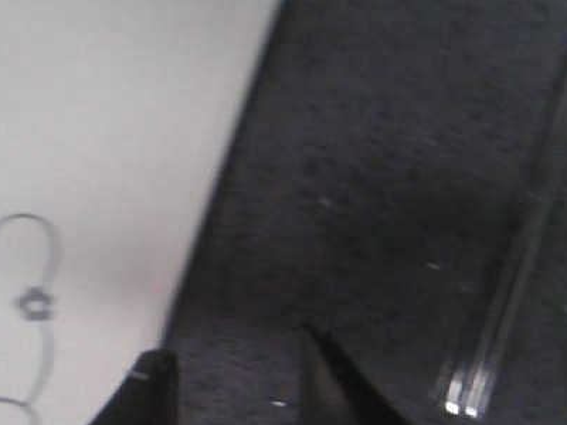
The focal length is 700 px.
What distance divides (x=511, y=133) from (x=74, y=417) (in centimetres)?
17.4

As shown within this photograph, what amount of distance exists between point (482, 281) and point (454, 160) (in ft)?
0.141

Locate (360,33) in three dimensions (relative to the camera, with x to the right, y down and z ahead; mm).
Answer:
(26, -60, 235)

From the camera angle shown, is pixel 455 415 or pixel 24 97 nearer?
pixel 24 97

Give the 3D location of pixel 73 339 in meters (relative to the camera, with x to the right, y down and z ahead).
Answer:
(-0.068, 0.041, 0.220)

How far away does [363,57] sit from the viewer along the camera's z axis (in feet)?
0.774

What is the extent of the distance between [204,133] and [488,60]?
101 millimetres

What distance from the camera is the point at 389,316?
9.57 inches

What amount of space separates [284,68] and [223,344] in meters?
0.094

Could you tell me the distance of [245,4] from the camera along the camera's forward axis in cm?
22.4

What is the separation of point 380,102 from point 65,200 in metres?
0.109

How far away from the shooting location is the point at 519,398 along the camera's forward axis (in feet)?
0.834

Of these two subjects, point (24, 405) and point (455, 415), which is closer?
point (24, 405)

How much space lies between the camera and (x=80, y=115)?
21.7cm

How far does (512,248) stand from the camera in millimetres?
250

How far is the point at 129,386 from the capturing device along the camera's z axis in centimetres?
9.9

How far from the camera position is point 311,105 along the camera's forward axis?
0.765 feet

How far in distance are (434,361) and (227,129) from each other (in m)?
0.108

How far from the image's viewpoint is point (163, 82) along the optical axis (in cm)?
22.1

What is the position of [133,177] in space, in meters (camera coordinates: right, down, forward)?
(-0.048, -0.011, 0.221)

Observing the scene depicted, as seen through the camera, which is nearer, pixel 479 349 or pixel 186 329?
pixel 186 329
